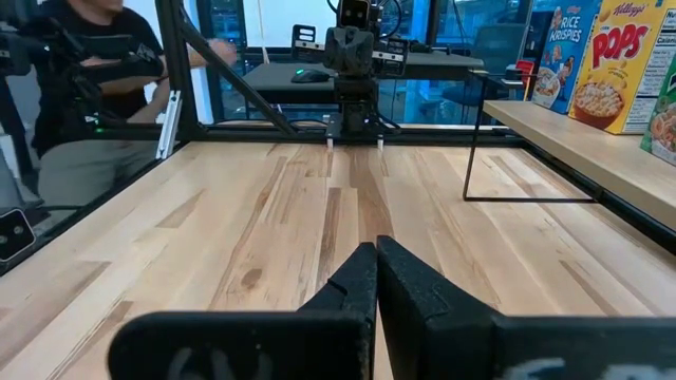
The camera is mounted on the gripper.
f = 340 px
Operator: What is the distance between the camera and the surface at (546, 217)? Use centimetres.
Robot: Estimated at 46.8 centimetres.
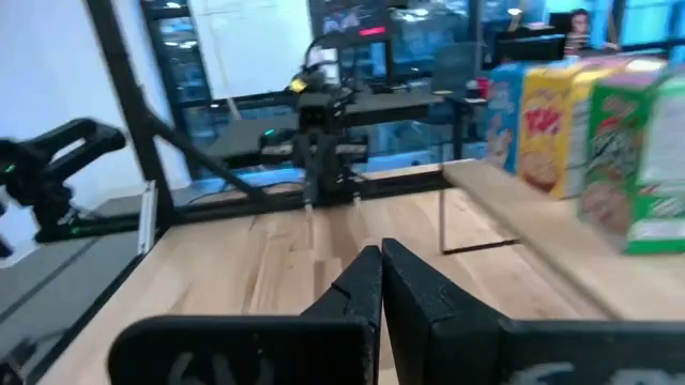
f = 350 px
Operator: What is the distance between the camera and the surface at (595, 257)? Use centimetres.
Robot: Estimated at 25.9 centimetres.
